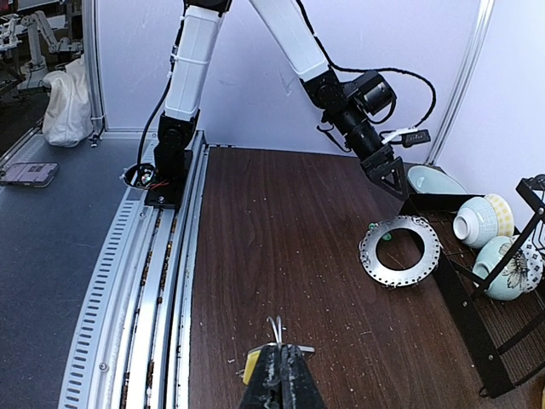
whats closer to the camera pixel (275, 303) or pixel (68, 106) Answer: pixel (275, 303)
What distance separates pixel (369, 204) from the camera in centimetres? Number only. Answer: 60.5
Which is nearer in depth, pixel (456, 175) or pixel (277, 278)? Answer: pixel (277, 278)
